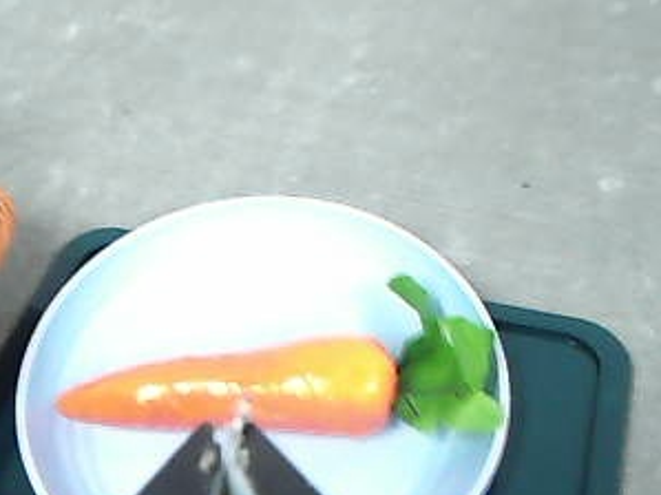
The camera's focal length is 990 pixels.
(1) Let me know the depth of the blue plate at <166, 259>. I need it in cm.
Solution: 45.4 centimeters from the camera.
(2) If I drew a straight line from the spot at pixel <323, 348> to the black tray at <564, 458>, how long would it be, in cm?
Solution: Best guess: 10.7 centimeters.
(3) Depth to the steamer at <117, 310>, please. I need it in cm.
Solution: I can't see the steamer here.
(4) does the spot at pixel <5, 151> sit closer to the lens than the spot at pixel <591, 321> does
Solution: No.
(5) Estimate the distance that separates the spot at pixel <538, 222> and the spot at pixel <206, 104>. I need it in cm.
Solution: It's about 19.4 centimeters.
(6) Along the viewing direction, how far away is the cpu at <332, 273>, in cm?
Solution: I can't find the cpu in this picture.
